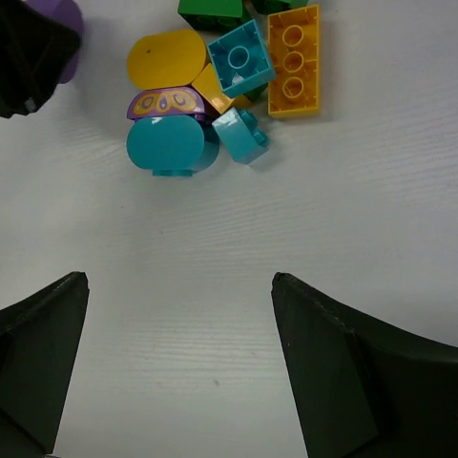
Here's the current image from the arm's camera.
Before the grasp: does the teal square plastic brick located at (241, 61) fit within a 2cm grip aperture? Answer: No
